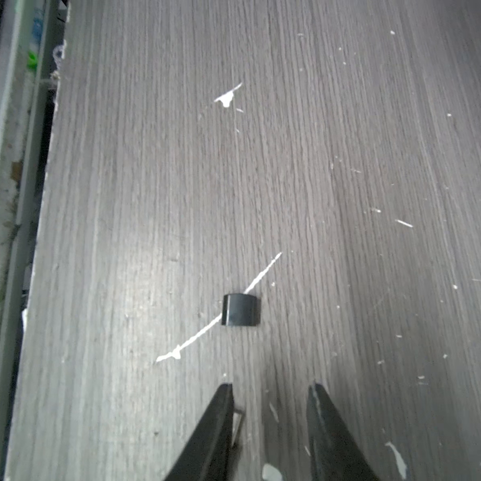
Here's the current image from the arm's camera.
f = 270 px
The small black plastic USB cap @ column 240, row 309 is positioned to the gripper's left.
In the pointing direction, the distance still to close between the jaws and the small black plastic USB cap @ column 240, row 309 is 42 millimeters.
